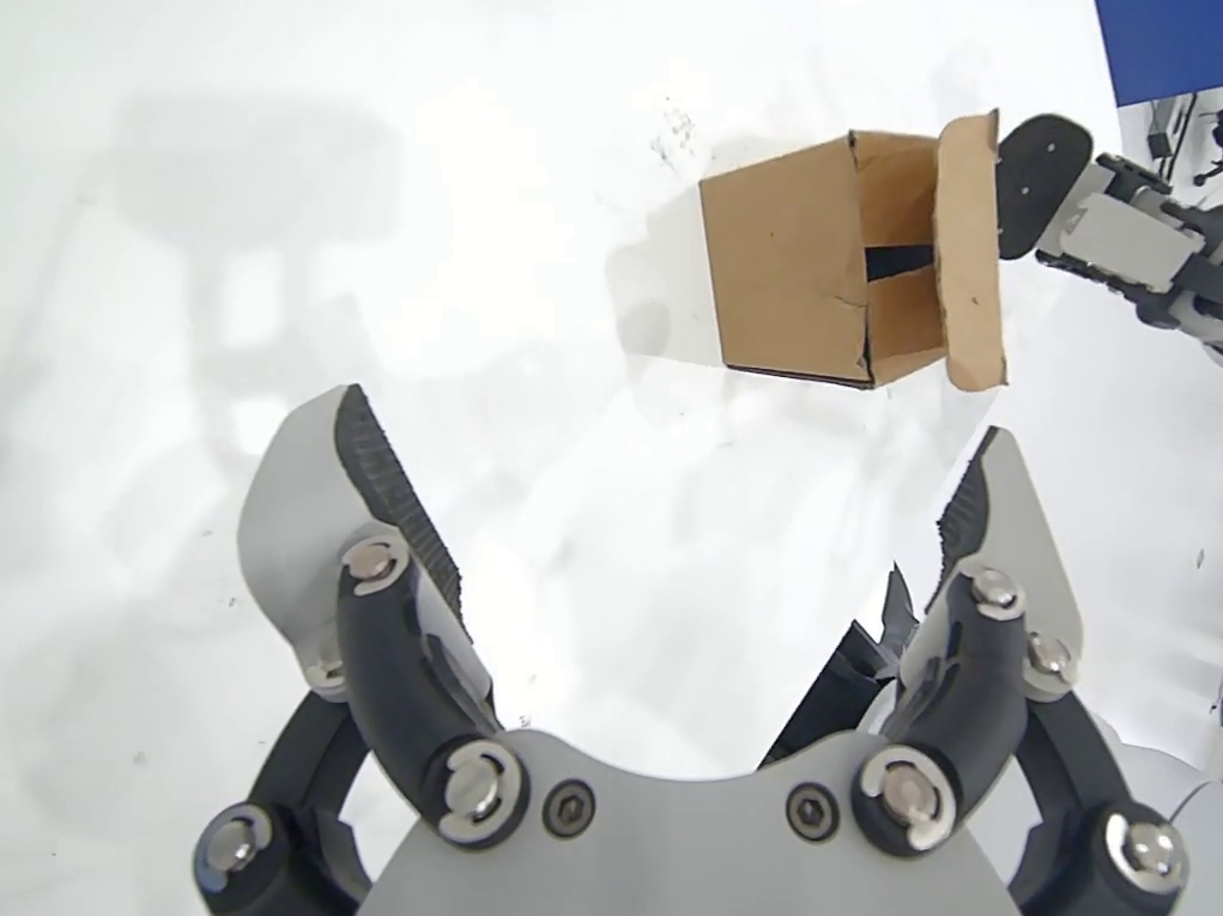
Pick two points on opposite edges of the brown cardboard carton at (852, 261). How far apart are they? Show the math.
True size ~ 8.3 cm
Edge pixels: (848, 134), (856, 385)
Size in pixels = sqrt((856 - 848)**2 + (385 - 134)**2) = 251 px
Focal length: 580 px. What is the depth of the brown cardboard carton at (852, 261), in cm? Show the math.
Depth = focal length * true size / size in pixels = 580 * 8.3 / 251 = 19.2 cm
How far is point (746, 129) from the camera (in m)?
0.25
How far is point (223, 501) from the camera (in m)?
0.16
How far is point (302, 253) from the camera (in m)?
0.17
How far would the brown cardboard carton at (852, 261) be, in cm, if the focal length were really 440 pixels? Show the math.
Depth = focal length * true size / size in pixels = 440 * 8.3 / 251 = 14.5 cm
